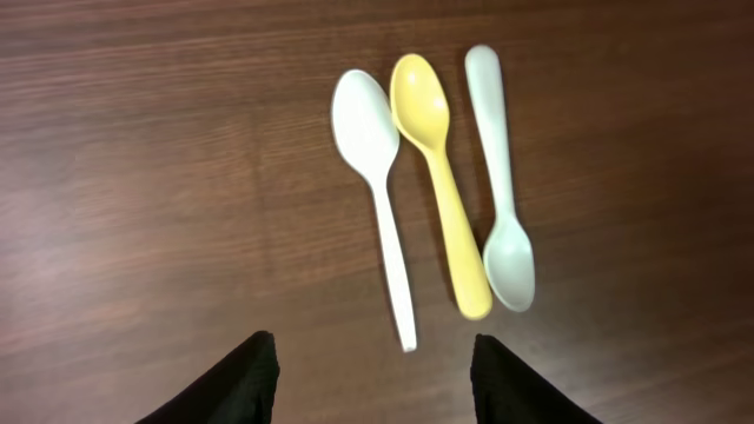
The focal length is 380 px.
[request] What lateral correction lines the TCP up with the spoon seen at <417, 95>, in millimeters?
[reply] 24 millimeters to the right, approximately.
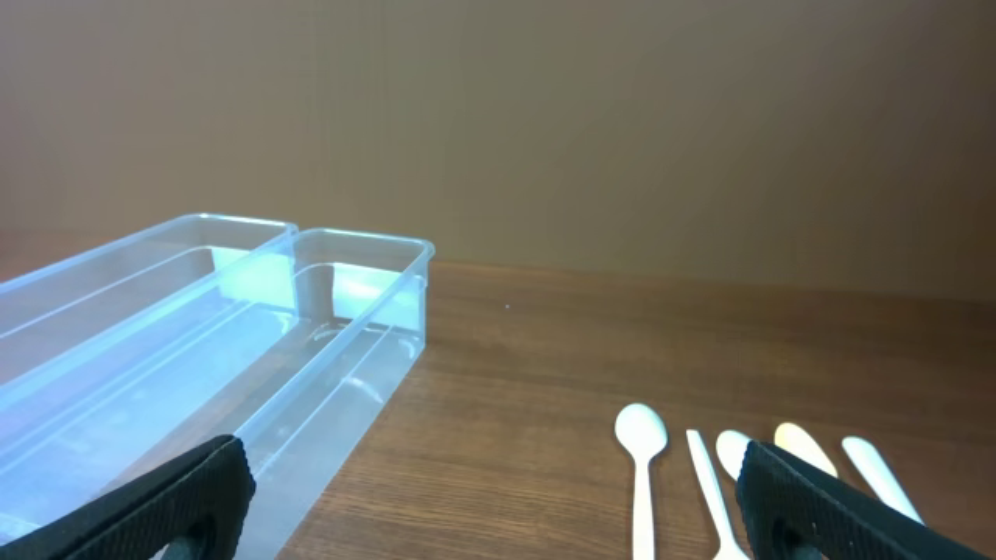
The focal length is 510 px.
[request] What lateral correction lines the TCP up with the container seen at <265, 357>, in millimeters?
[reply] 204 millimeters to the left, approximately.
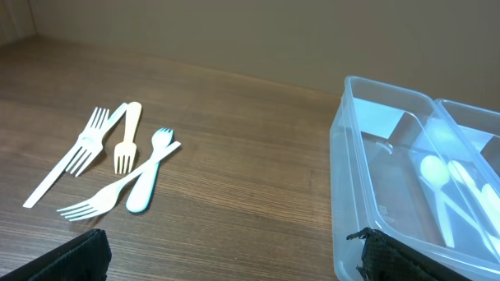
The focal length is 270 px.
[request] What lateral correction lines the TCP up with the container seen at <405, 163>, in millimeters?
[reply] 271 millimeters to the right, approximately.
